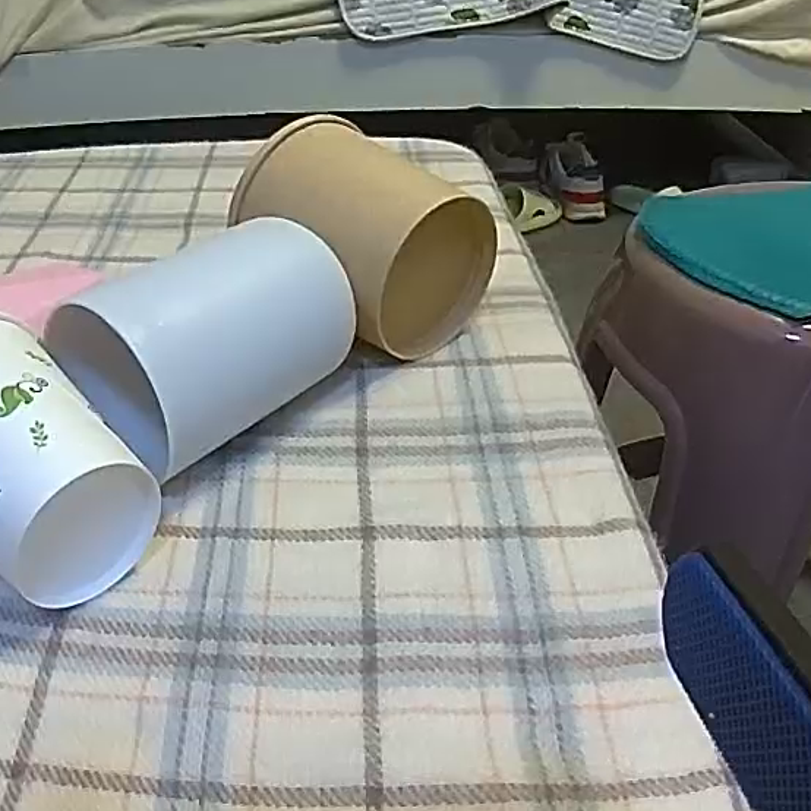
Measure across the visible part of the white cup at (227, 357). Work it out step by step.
Real size: about 6.6 cm
Opposite edges: (162, 258), (265, 416)
Size in the image = sqrt((265 - 162)^2 + (416 - 258)^2) = 189 px
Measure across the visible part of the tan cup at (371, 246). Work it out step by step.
Real size: about 11.6 cm
Opposite edges: (242, 173), (477, 306)
Size in the image = sqrt((477 - 242)^2 + (306 - 173)^2) = 270 px
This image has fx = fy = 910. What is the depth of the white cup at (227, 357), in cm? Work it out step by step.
Depth = focal length * real size / size in the image = 910 * 6.6 / 189 = 31.8 cm
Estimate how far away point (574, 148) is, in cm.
173.2
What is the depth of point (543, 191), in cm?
174.0
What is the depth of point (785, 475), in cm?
49.3
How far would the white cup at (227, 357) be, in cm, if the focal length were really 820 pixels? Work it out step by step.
Depth = focal length * real size / size in the image = 820 * 6.6 / 189 = 28.6 cm
